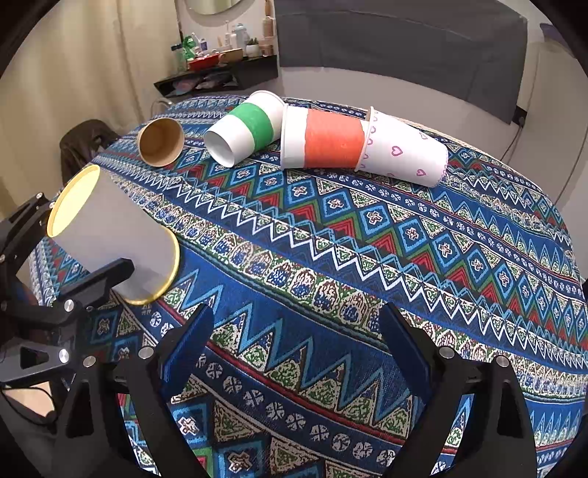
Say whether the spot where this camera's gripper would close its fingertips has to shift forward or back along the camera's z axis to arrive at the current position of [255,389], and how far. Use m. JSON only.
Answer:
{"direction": "back", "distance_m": 0.020}

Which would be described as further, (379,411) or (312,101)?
(312,101)

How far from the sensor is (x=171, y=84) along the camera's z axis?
924mm

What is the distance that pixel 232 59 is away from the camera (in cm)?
70.2

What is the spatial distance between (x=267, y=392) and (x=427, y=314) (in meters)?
0.115

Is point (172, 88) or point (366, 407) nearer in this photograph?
point (366, 407)

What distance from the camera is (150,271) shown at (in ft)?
0.442

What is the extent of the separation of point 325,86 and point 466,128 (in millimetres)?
704

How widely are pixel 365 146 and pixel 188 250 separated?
0.586ft

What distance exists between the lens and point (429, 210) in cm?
19.4

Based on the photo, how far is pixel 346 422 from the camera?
95 mm

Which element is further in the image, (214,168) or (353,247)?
(214,168)

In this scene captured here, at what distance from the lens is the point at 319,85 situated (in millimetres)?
900

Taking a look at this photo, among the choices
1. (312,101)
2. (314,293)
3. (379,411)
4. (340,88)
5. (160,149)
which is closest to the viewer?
(379,411)

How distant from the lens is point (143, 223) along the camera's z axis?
12.1 cm

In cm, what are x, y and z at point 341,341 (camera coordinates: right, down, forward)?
(3.0, 5.8, 12.7)

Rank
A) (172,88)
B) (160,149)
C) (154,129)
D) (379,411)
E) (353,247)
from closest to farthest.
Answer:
(379,411)
(353,247)
(154,129)
(160,149)
(172,88)

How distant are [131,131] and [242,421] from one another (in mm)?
662

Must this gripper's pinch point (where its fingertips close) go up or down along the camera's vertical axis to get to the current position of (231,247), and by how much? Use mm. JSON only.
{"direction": "up", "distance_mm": 35}

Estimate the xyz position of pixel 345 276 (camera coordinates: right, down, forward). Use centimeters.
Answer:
(3.6, 2.1, 15.3)

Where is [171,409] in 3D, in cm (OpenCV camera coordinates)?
(-7.5, 10.2, 9.7)

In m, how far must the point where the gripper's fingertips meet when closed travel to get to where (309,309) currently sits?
0.017

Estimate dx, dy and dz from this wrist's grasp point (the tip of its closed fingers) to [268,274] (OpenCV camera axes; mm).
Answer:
(-18, -16, 29)

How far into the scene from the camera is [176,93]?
3.052 ft

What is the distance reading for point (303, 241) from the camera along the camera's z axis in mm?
175

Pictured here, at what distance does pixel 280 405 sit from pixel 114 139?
139.4 cm

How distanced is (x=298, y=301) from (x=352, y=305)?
35mm
